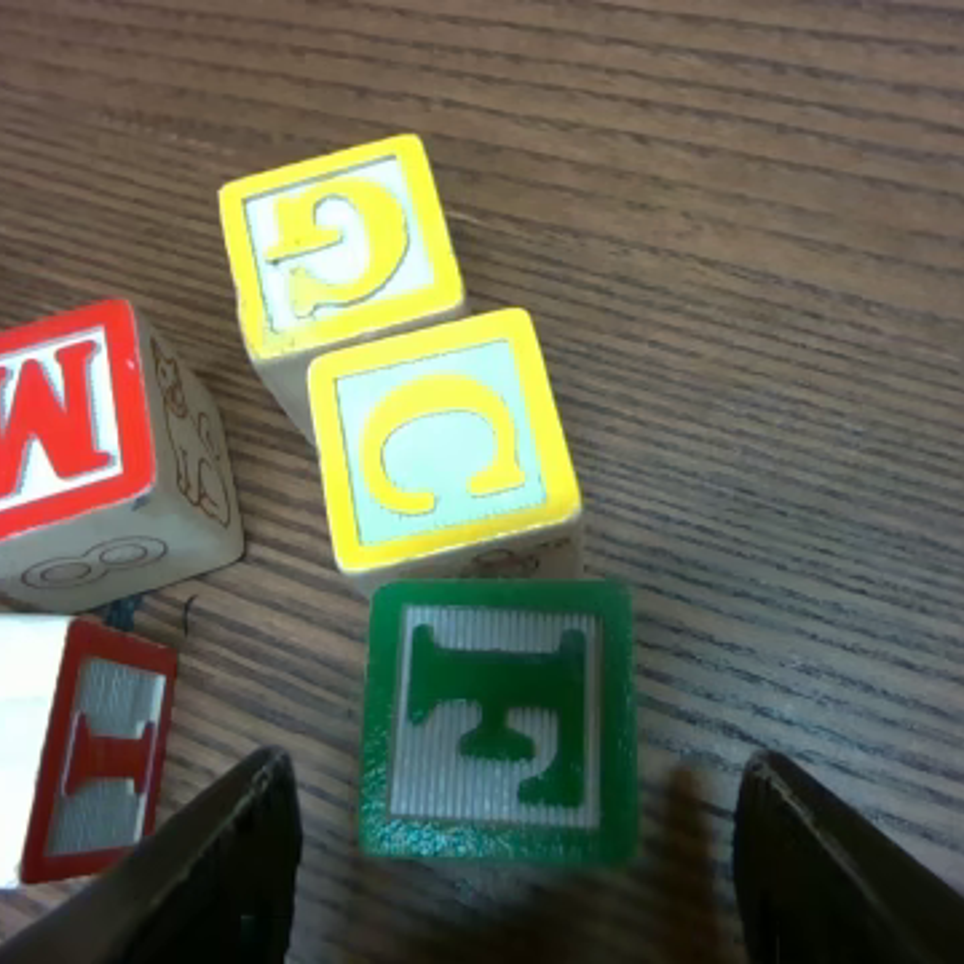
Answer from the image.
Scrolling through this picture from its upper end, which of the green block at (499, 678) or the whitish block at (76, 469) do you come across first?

the whitish block

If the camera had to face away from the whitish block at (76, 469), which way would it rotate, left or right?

right

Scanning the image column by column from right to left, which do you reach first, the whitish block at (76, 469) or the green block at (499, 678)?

the green block

